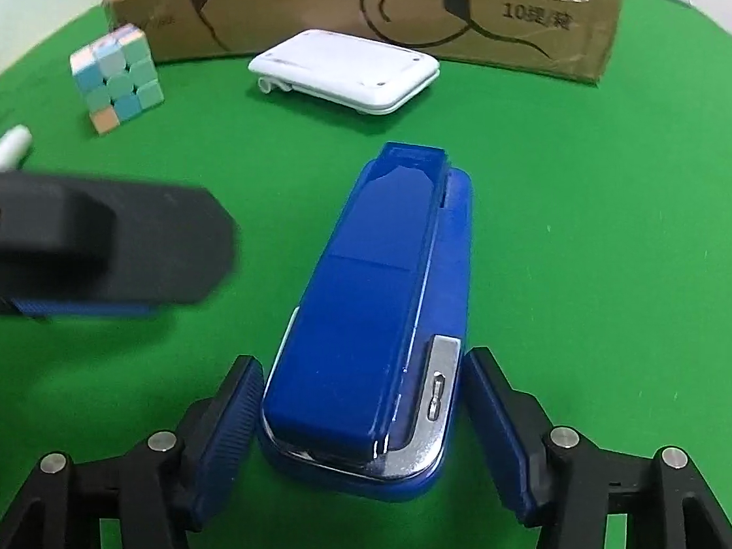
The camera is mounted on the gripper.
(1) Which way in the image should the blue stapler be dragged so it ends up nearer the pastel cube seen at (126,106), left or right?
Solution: Left
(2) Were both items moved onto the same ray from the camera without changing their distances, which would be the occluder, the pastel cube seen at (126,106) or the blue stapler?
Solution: The blue stapler
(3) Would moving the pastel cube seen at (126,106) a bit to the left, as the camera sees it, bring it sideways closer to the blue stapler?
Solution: No
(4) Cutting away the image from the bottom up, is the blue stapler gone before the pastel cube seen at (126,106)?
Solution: Yes
